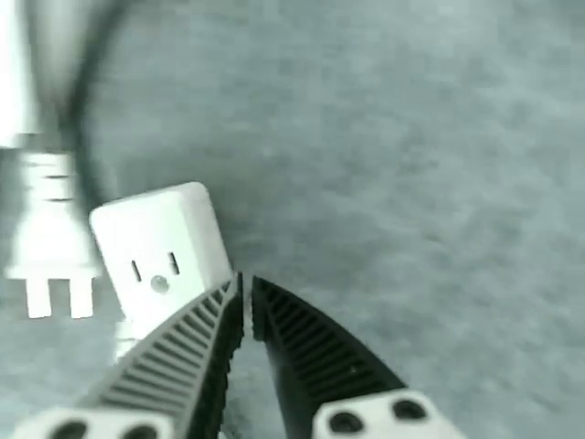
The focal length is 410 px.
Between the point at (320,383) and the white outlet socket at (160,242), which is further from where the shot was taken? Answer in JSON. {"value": "white outlet socket at (160,242)"}
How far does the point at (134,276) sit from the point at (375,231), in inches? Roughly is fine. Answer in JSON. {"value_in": 3}
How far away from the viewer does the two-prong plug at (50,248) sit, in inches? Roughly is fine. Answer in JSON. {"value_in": 5}
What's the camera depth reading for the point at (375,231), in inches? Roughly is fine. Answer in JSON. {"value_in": 5}
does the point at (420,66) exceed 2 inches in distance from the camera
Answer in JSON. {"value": true}
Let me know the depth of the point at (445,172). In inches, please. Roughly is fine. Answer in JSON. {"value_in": 5}
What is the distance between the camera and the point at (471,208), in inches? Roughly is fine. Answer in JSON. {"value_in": 5}
